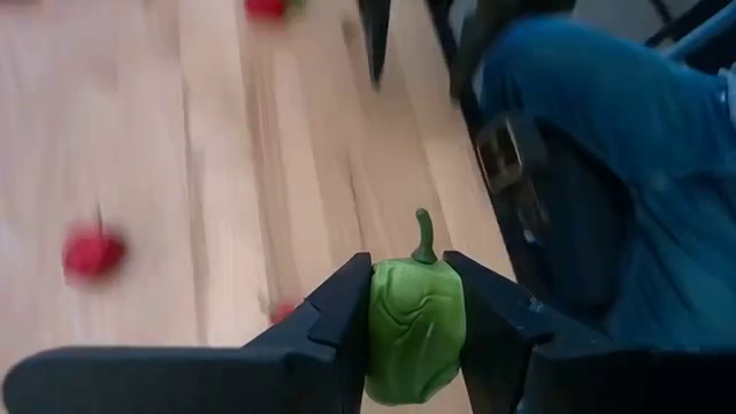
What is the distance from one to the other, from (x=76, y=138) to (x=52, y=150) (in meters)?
0.017

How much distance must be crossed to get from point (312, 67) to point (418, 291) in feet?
0.940

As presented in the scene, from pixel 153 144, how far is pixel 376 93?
0.600ft

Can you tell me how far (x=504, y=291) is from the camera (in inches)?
3.09

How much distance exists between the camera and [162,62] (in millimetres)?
302

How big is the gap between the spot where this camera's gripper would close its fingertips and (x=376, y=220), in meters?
0.177

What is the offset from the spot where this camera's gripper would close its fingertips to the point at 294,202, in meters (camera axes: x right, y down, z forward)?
(-0.067, -0.025, 0.171)

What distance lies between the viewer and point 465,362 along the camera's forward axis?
0.087 metres

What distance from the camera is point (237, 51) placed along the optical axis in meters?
0.318

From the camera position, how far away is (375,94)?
326 millimetres

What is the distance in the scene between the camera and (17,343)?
0.725 feet

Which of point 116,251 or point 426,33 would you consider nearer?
point 116,251

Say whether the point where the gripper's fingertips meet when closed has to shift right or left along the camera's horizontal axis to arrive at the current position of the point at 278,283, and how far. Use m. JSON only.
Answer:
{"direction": "left", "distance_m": 0.074}

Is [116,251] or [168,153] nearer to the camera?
[116,251]

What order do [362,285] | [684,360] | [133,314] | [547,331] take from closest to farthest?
[684,360] → [547,331] → [362,285] → [133,314]

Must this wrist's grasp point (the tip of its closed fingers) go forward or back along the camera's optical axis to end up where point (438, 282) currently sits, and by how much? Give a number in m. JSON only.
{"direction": "back", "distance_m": 0.022}

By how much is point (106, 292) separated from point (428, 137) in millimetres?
262

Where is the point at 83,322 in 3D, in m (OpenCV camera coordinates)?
(-0.180, 0.070, 0.230)

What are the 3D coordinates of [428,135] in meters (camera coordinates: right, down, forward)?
(0.049, -0.065, 0.321)

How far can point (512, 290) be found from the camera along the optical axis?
0.260 ft

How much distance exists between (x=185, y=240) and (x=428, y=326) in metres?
0.224

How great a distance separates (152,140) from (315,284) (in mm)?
164

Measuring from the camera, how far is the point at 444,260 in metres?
0.101

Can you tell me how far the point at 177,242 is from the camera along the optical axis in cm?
25.6

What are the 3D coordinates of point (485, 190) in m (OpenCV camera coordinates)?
(0.096, -0.017, 0.312)

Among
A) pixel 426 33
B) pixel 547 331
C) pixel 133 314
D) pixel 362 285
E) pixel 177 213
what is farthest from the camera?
pixel 426 33
